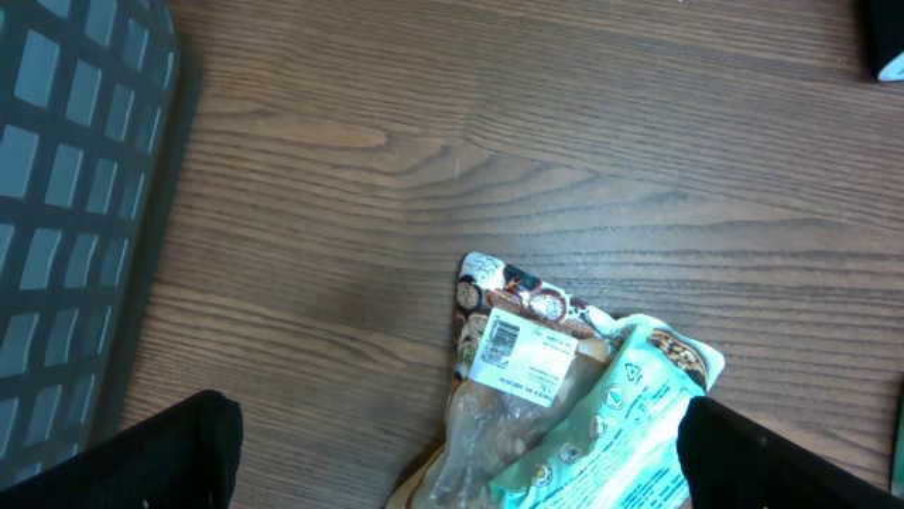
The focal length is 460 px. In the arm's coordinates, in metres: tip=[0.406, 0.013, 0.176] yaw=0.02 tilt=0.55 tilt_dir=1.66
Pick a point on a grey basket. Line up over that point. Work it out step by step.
Grey basket: at (89, 50)
Spot straight below the gripper: (463, 345)
Gap right in the picture ≈ -0.157 m
Gap up in the picture ≈ 0.125 m
Picture right, in the arm's axes = (cos(yaw), sin(yaw)) = (cos(0.02), sin(0.02)) = (1.000, 0.020)
Picture up, in the arm's axes = (-sin(yaw), cos(yaw)) = (-0.020, 1.000)
Move = gap right · picture right + gap up · picture up = -0.157 · (1.000, 0.020) + 0.125 · (-0.020, 1.000) = (-0.160, 0.122) m
New position = tip + move = (0.406, 0.013) + (-0.160, 0.122) = (0.246, 0.135) m
Length of the move = √((-0.160)² + 0.122²) = 0.201 m
Lined up before the move (within 0.02 m)? 0.201 ≥ 0.02, so no
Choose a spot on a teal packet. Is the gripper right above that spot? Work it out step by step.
Teal packet: at (601, 464)
Spot straight below the gripper: (463, 345)
Gap right in the picture ≈ 0.068 m
Gap up in the picture ≈ -0.054 m
Picture right, in the arm's axes = (cos(yaw), sin(yaw)) = (cos(0.02), sin(0.02)) = (1.000, 0.020)
Picture up, in the arm's axes = (-sin(yaw), cos(yaw)) = (-0.020, 1.000)
Move = gap right · picture right + gap up · picture up = 0.068 · (1.000, 0.020) + (-0.054) · (-0.020, 1.000) = (0.069, -0.053) m
New position = tip + move = (0.406, 0.013) + (0.069, -0.053) = (0.475, -0.040) m
Length of the move = √(0.069² + (-0.053)²) = 0.087 m
Lined up (within 0.02 m)? 0.087 ≥ 0.02, so no
